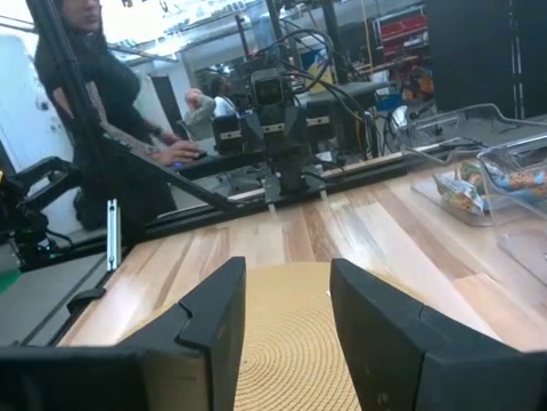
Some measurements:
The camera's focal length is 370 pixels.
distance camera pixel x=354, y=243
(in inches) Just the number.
21.1

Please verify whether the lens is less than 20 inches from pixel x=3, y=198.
No

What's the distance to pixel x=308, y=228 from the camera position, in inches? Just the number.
24.7

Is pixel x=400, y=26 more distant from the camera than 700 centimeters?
No

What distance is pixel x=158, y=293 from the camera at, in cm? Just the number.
54.4

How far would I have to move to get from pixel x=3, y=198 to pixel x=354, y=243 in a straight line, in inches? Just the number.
28.1

